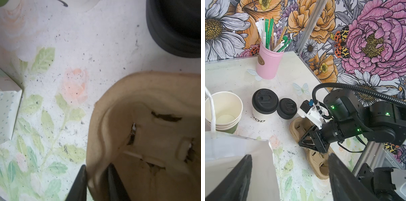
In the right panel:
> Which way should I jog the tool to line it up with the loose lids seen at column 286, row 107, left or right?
left
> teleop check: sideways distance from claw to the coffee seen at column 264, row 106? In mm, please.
79 mm to the left
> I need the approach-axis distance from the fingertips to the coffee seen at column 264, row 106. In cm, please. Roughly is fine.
24 cm
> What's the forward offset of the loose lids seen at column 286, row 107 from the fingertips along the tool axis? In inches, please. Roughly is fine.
14 in
